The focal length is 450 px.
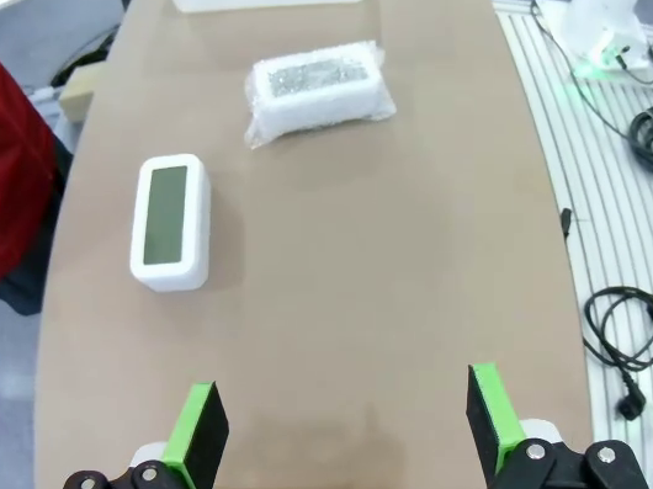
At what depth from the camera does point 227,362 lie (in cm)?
42.0

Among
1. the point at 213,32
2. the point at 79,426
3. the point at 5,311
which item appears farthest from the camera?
the point at 5,311

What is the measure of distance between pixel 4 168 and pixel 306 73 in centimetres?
46.3

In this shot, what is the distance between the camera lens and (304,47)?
571 mm

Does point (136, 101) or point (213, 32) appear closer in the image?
point (136, 101)

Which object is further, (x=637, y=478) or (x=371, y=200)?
(x=371, y=200)

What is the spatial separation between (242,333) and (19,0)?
0.93 m

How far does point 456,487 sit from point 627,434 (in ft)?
1.05

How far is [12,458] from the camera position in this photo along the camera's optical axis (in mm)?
1200

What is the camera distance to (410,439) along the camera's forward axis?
38.5 centimetres

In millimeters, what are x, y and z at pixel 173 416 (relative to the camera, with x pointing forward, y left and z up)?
(400, 152, -168)

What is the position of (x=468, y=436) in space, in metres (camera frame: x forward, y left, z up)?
(0.383, -0.134, -0.181)

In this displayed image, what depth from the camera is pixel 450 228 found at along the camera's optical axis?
0.46 m

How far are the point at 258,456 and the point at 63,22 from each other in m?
2.56

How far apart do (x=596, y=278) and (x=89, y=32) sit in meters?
2.41

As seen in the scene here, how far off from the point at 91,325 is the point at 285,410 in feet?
0.76

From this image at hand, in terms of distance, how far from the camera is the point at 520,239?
45.7cm

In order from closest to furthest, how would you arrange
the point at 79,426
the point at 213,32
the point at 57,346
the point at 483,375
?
the point at 483,375, the point at 79,426, the point at 57,346, the point at 213,32

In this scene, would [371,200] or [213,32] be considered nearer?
[371,200]

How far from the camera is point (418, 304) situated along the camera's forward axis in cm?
43.5

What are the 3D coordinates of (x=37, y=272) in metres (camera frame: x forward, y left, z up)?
(0.689, 0.520, -0.046)

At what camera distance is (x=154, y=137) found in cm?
52.5

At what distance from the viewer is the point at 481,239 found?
1.506 ft
